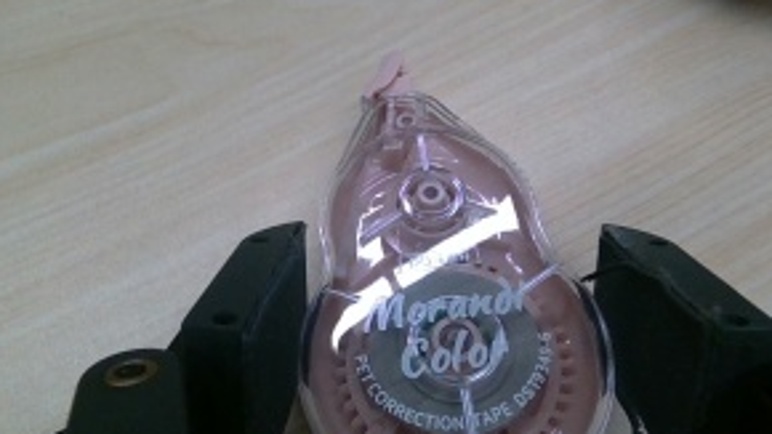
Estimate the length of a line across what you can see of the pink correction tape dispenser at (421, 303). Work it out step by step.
Actual size ~ 4.4 cm
Opposite edges: (302, 372), (545, 234)
Size in the image = sqrt((545 - 302)**2 + (372 - 234)**2) = 279 px
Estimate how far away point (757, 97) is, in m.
0.146
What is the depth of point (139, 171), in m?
0.135
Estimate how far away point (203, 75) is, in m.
0.149
